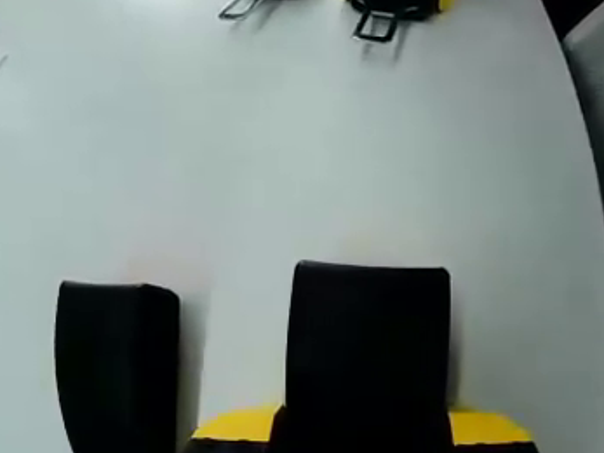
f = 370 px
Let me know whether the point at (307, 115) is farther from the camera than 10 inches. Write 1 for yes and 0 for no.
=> 0
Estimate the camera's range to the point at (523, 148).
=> around 5.9 inches
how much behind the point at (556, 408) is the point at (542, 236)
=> around 1.1 inches
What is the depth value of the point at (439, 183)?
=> around 5.9 inches
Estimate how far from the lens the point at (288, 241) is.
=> around 6.0 inches
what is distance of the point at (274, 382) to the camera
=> around 5.2 inches
